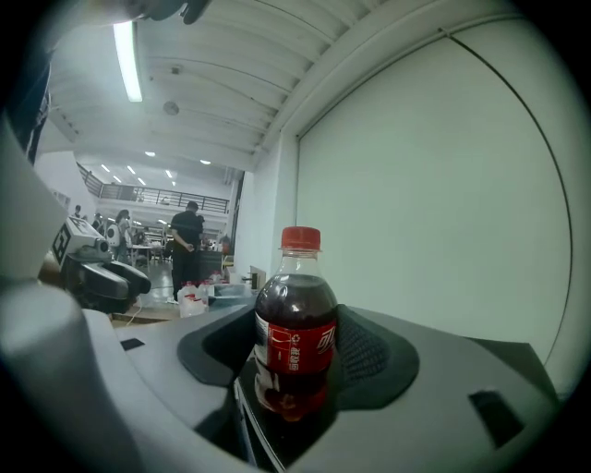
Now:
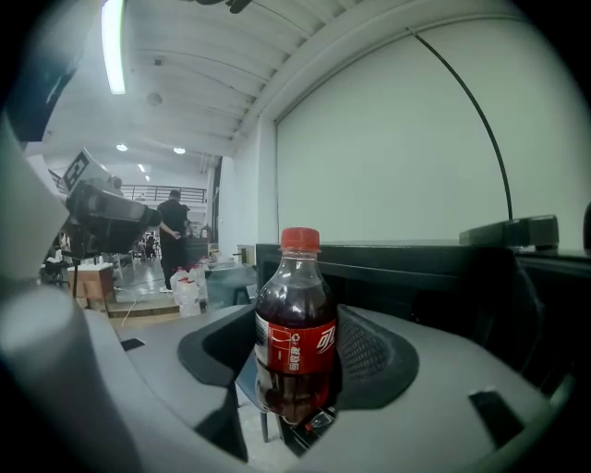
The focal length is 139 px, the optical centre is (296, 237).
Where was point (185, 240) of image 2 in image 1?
[198, 253]
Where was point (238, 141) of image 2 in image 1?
[259, 156]
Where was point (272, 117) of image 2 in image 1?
[295, 132]
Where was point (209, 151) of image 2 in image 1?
[229, 164]
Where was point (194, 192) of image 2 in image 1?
[217, 202]
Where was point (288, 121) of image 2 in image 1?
[311, 135]
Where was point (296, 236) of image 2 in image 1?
moved
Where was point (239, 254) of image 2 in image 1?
[250, 279]
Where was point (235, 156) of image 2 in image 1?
[256, 171]
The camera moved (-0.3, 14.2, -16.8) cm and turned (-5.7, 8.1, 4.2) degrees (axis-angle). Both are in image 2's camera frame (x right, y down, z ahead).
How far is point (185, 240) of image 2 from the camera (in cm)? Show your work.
Match in image 1: (198, 253)
Lens distortion: too large to triangulate
Estimated depth ≈ 188.9 cm
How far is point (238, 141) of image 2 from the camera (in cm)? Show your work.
Match in image 1: (259, 156)
Lens distortion: too large to triangulate
Estimated depth ≈ 195.9 cm
